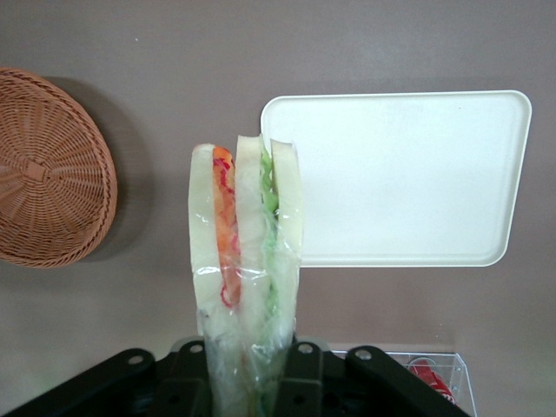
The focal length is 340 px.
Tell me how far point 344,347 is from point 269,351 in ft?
1.711

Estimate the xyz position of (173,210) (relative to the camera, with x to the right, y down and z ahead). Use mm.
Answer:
(-171, -4, 539)

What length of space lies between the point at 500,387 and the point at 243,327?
0.686 metres

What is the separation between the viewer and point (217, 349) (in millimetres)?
125

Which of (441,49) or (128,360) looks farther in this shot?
(441,49)

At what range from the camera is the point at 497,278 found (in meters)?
0.544

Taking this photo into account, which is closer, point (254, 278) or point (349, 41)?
point (254, 278)

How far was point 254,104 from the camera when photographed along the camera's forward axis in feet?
1.597

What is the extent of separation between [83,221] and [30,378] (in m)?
0.374

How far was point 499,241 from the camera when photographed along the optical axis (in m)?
0.525

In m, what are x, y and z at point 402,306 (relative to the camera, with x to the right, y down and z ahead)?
(0.206, 0.157, 0.567)

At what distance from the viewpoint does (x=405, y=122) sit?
0.480 meters

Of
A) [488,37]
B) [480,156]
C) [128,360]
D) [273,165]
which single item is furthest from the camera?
[480,156]

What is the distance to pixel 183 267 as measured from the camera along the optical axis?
568 millimetres

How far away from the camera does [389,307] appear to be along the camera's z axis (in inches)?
22.42

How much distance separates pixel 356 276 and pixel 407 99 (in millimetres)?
283

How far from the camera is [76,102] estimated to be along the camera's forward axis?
498 mm

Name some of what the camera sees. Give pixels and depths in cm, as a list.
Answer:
- basket (52, 169): 51.7 cm
- tray (400, 179): 50.4 cm
- sandwich (248, 278): 13.6 cm
